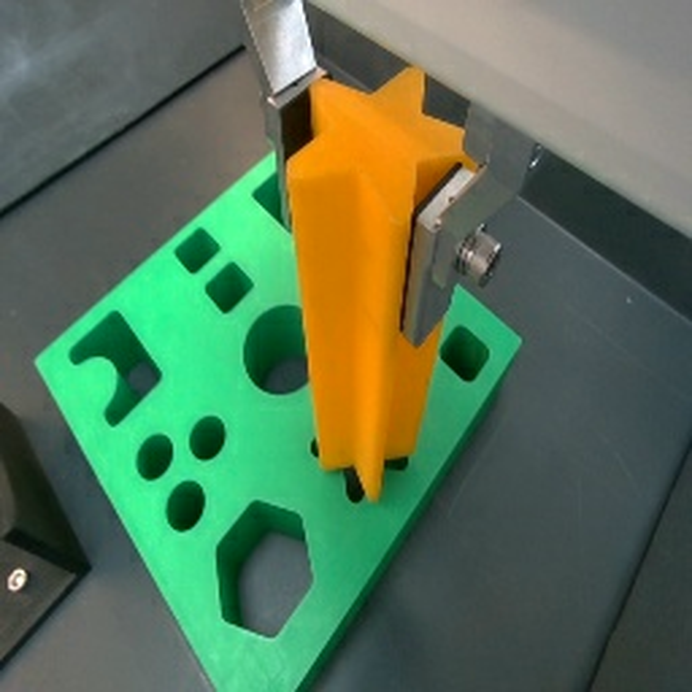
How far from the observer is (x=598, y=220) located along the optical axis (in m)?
0.36

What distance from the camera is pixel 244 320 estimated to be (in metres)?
0.29

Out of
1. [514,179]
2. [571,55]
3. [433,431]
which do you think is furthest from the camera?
[433,431]

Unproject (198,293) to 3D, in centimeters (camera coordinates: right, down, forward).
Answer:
(-9.9, -2.8, 29.9)

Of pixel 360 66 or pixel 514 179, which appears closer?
pixel 514 179

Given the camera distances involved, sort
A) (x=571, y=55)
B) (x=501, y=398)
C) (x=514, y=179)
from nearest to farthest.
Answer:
(x=571, y=55) → (x=514, y=179) → (x=501, y=398)

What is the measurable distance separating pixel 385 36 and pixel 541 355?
0.940 feet

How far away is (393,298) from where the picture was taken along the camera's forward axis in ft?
0.44

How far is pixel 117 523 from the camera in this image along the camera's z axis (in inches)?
11.16

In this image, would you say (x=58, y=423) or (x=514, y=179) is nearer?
(x=514, y=179)

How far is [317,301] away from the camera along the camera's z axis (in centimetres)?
15.3

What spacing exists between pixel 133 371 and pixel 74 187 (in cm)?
19.6

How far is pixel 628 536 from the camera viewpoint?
0.27 m

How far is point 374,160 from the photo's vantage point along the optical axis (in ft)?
0.40

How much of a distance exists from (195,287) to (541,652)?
11.13 inches

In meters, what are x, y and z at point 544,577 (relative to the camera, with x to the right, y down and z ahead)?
(0.130, 0.109, 0.263)

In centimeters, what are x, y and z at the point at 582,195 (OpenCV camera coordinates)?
(20.8, -9.6, 35.6)

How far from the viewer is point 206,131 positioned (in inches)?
17.79

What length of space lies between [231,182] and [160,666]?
314 millimetres

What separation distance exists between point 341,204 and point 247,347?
0.566 ft

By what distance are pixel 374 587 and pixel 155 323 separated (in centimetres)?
19.6

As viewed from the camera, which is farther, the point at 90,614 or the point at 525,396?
the point at 525,396

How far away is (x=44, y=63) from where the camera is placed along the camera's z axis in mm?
413
